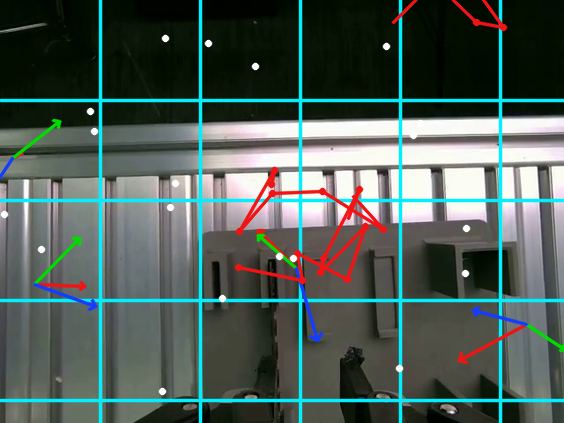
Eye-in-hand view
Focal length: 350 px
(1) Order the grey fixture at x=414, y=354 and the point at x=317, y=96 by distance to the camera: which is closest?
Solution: The grey fixture at x=414, y=354.
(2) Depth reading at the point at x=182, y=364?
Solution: 24.7 centimeters.
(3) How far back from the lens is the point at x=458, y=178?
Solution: 25.4 centimeters.
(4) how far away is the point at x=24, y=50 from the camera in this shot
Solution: 101.1 centimeters.
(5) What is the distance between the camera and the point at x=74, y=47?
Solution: 101.3 centimeters.
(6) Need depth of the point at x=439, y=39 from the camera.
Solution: 100.7 centimeters.
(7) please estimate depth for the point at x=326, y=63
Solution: 101.5 centimeters.
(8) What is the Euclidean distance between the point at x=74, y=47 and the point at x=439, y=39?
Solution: 106.7 centimeters.
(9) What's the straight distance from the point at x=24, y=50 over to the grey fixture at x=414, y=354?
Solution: 128.1 centimeters.
